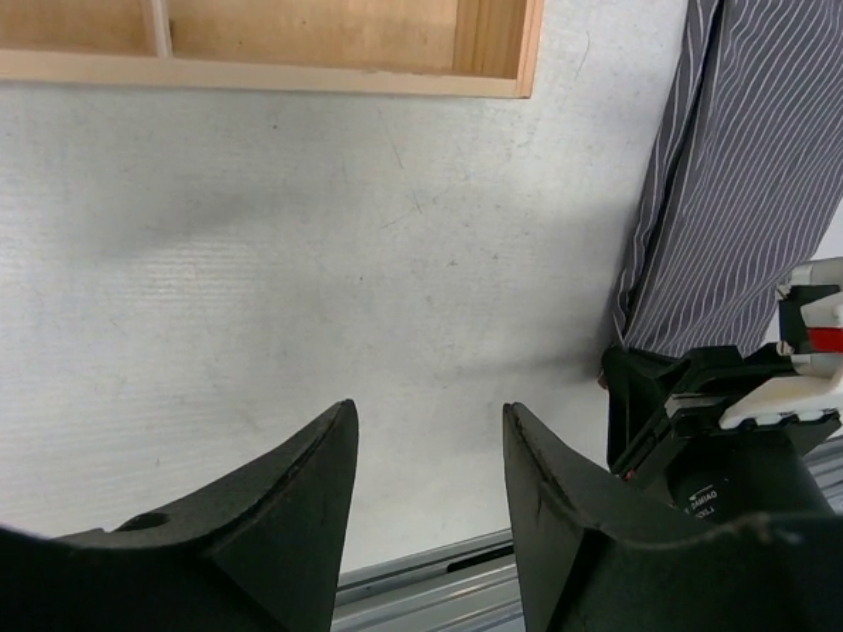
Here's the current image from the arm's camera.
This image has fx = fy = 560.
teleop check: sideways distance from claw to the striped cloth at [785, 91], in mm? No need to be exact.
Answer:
199 to the right
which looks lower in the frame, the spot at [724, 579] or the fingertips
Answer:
the spot at [724, 579]
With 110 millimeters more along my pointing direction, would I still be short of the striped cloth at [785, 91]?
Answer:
yes
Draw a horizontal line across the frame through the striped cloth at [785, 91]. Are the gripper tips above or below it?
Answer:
below
